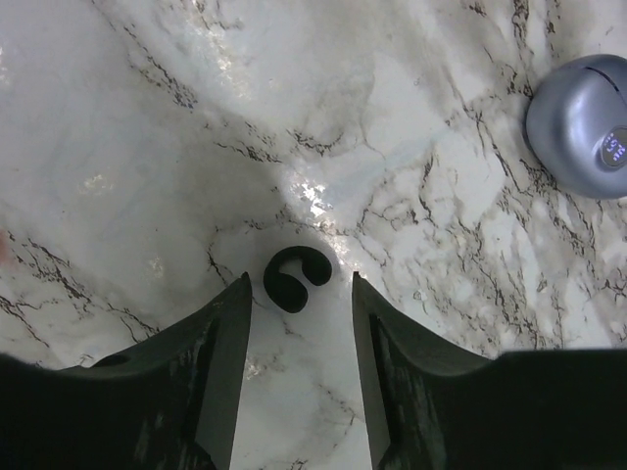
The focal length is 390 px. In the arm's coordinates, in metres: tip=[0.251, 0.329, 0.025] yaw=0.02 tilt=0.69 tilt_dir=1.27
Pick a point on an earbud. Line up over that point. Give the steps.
Earbud: pixel (286, 291)
Spot straight below the gripper: (295, 280)
Gap right in the picture ≈ -0.004 m
Gap up in the picture ≈ -0.004 m
Picture right, in the arm's axes = (cos(yaw), sin(yaw)) = (cos(0.02), sin(0.02)) = (1.000, 0.020)
Picture up, in the arm's axes = (-sin(yaw), cos(yaw)) = (-0.020, 1.000)
Move = gap right × picture right + gap up × picture up = -0.004 × (1.000, 0.020) + (-0.004) × (-0.020, 1.000) = (-0.004, -0.004) m
Goal = tip + move = (0.251, 0.329) + (-0.004, -0.004) = (0.247, 0.325) m
Length of the move = √((-0.004)² + (-0.004)²) = 0.006 m
Already lined up (within 0.02 m)? 0.006 < 0.02, so yes
